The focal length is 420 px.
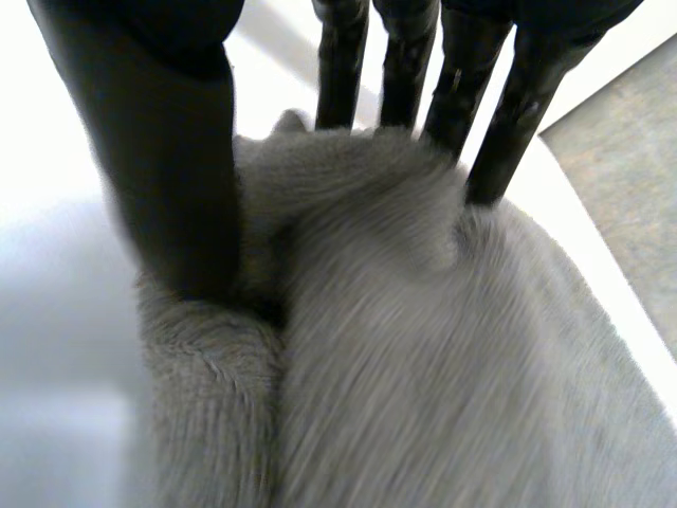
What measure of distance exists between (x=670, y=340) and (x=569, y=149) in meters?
0.37

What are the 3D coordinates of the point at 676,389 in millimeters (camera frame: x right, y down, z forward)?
(405, 165, 490)

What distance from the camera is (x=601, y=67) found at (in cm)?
69.6

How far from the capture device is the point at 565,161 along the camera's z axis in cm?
75.8

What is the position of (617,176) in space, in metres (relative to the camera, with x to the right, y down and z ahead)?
(0.464, -0.122, 0.678)

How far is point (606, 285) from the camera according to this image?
539mm

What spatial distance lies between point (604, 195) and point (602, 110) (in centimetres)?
16.5

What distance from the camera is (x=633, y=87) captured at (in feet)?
2.30

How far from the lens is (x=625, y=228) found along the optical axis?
644 mm

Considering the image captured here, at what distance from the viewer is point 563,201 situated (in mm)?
628

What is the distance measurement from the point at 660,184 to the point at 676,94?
0.15 meters

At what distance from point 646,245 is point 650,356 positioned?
0.20m

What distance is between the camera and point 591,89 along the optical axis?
28.83 inches

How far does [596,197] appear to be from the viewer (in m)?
0.70

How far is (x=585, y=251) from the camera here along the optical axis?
0.56 m

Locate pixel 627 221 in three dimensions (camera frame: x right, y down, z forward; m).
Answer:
(0.457, -0.045, 0.644)
